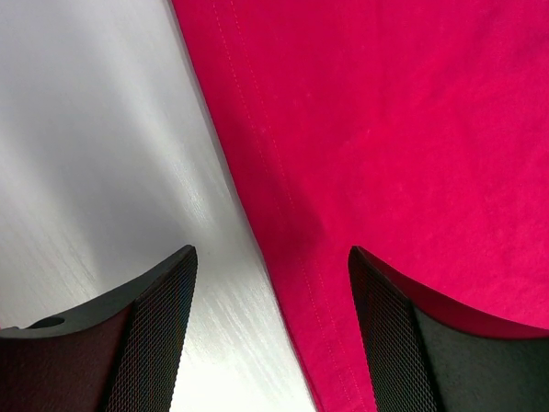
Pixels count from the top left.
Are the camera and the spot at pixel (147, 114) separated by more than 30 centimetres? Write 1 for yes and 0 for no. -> 0
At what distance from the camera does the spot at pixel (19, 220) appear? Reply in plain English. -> 13 centimetres.
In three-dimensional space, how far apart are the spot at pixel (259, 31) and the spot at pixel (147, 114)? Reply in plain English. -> About 5 centimetres apart.
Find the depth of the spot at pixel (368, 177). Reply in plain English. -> 17 centimetres from the camera.
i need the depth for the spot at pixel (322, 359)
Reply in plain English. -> Approximately 18 centimetres.
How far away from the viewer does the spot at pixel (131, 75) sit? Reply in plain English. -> Roughly 13 centimetres from the viewpoint.
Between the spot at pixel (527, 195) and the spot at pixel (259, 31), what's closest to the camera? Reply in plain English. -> the spot at pixel (259, 31)
